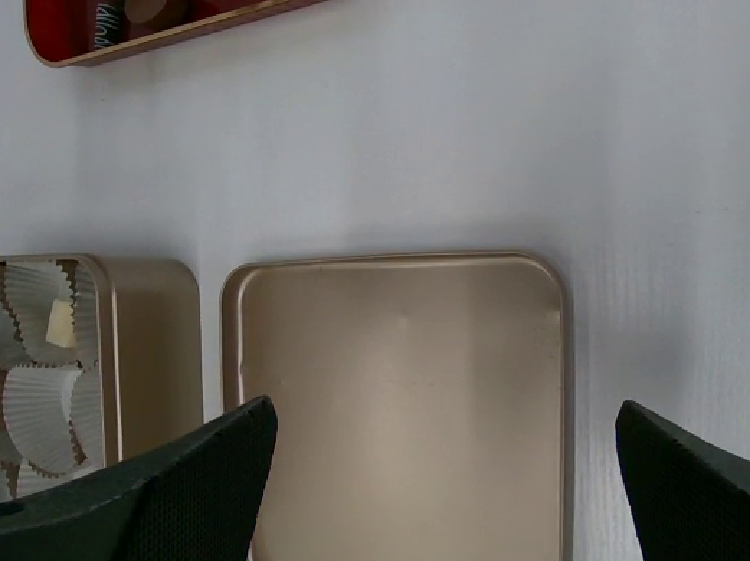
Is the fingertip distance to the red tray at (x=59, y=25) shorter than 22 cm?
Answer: No.
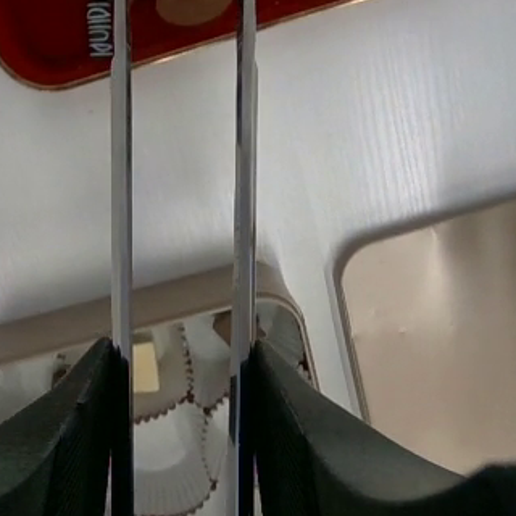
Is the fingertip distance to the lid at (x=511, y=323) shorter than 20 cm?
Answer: No.
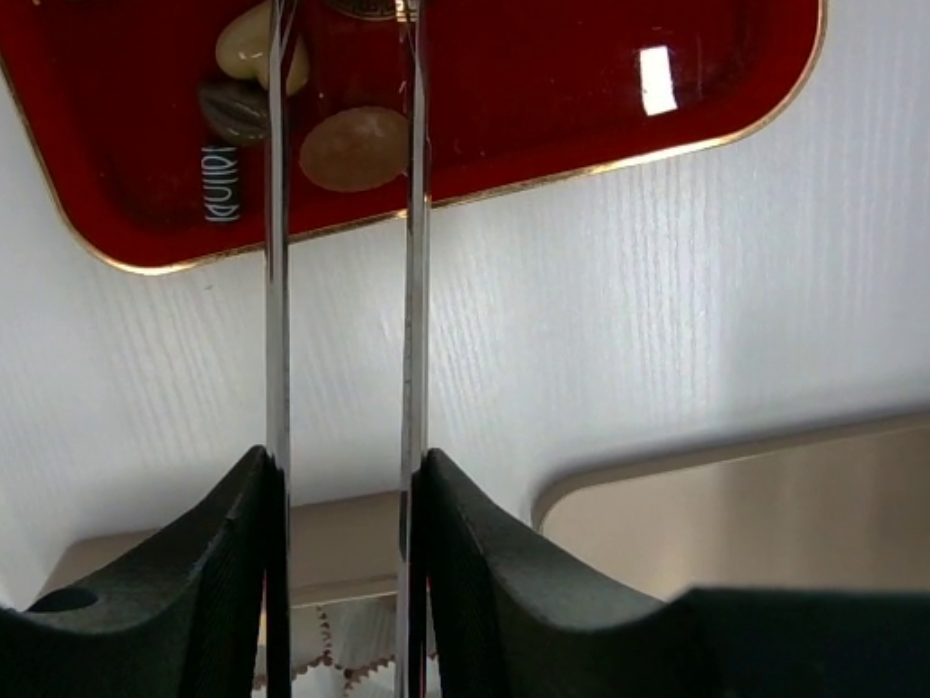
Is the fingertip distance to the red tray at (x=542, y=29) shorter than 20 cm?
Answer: Yes.
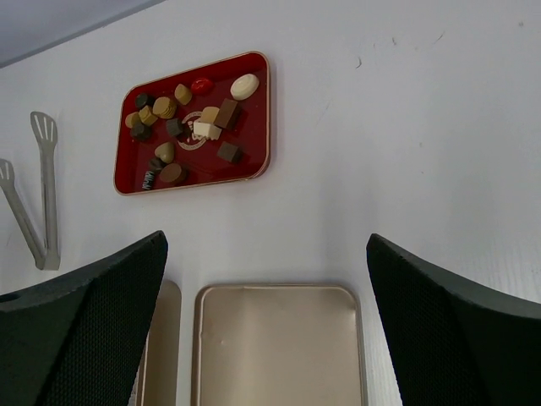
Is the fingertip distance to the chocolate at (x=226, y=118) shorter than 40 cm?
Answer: Yes.
